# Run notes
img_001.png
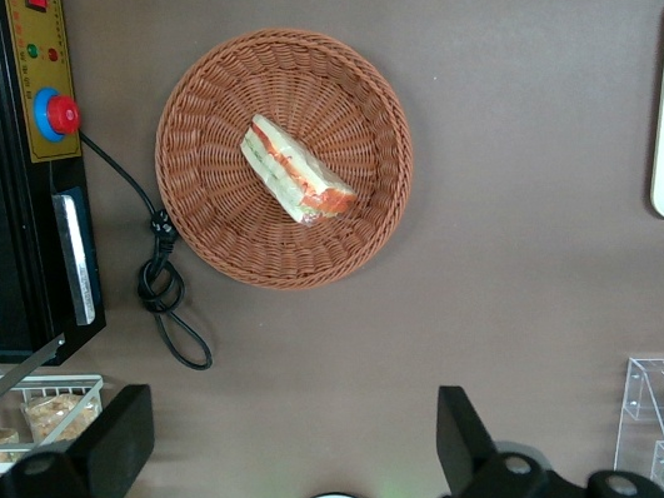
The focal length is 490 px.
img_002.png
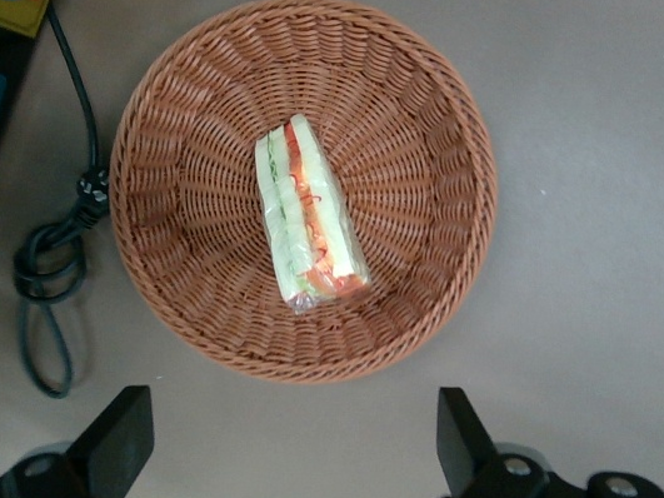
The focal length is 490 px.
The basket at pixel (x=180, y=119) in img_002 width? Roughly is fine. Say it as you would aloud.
Twenty-nine centimetres.
